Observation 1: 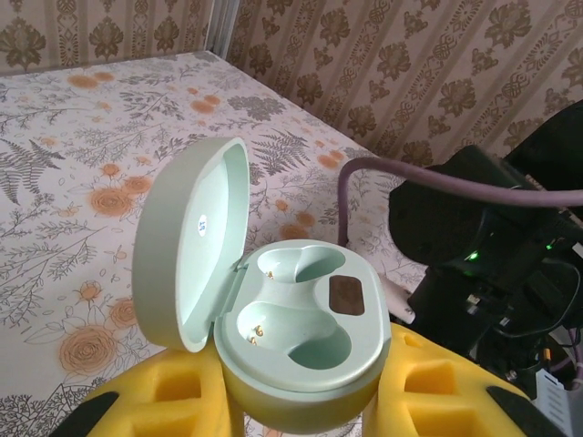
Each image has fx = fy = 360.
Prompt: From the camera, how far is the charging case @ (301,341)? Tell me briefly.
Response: Around 8.0cm.

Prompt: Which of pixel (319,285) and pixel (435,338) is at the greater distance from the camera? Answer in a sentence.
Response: Pixel (435,338) is deeper.

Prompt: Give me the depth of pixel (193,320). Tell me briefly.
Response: Maybe 7.7cm.

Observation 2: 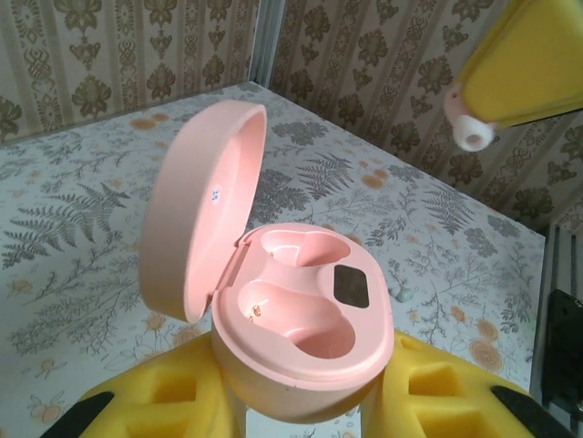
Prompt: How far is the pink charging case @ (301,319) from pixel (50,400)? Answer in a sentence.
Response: The distance is about 30.3cm.

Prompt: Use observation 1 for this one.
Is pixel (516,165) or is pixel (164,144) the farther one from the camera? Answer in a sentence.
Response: The more distant is pixel (164,144).

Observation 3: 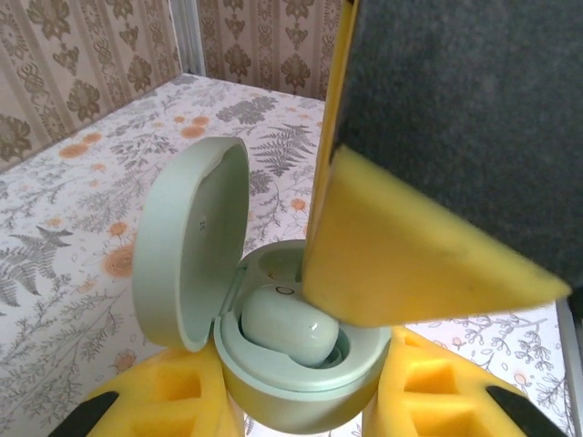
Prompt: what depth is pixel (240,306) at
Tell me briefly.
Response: 8.2cm or so.

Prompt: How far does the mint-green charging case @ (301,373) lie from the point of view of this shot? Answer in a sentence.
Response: The camera is 6.5cm from the mint-green charging case @ (301,373).

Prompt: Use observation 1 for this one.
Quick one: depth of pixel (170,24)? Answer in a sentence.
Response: I'd say 72.1cm.

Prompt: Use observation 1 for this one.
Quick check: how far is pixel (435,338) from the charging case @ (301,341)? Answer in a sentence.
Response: It comes to 20.8cm.

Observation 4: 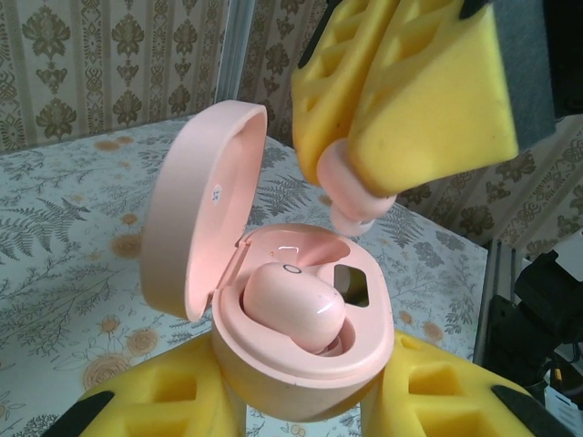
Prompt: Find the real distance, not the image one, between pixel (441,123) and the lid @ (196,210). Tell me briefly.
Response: Straight line: 5.2cm.

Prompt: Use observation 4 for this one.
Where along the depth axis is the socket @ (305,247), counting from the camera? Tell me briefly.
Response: Looks like 10.5cm.

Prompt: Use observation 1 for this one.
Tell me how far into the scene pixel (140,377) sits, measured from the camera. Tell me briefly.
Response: Looks like 6.7cm.

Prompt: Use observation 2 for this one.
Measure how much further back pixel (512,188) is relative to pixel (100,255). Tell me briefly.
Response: Around 30.5cm, I think.

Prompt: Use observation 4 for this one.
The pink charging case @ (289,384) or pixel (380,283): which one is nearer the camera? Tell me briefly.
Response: The pink charging case @ (289,384), by the look of it.

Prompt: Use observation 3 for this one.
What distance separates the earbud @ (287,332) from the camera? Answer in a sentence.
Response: That's 7.0cm.

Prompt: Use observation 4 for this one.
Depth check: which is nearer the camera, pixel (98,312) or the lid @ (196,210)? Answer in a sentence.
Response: The lid @ (196,210) is closer to the camera.

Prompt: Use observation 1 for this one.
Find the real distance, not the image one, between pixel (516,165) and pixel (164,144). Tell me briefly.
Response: roughly 43.4cm

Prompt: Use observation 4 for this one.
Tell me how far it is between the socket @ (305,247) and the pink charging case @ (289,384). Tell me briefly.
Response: Approximately 4.9cm.

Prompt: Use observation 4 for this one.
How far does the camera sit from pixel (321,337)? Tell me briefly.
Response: Around 6.7cm.

